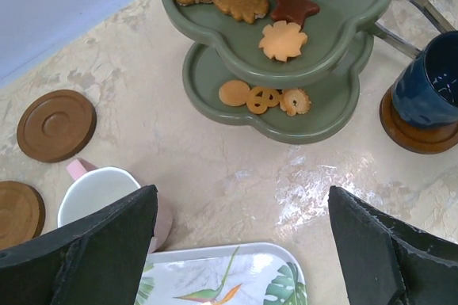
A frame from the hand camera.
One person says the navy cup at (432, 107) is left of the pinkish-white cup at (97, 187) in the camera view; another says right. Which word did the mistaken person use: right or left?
left
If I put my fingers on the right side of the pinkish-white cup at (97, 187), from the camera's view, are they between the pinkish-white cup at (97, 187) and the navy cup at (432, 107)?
yes
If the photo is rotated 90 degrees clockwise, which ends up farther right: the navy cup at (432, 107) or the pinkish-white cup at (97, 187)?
the navy cup
